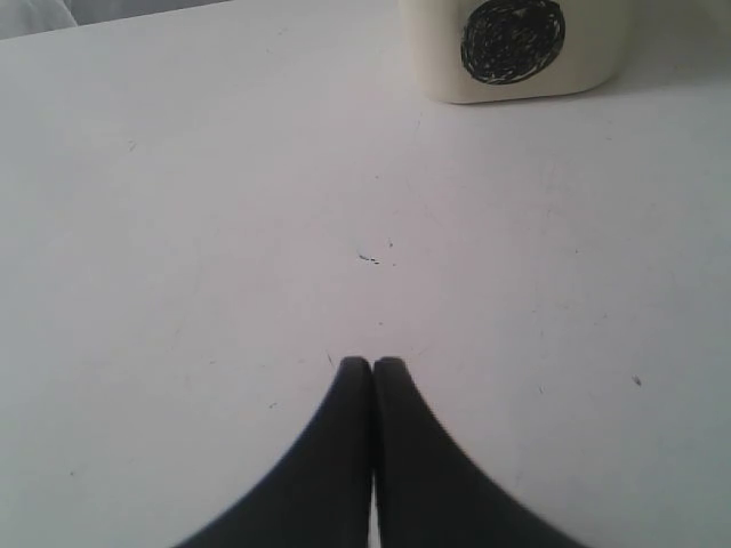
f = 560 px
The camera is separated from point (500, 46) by 41.9 cm.
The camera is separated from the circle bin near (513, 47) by 41.8 cm.
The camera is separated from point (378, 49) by 55.1 cm.
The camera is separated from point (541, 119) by 43.1 cm.
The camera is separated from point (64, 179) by 48.5 cm.
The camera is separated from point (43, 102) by 60.8 cm.
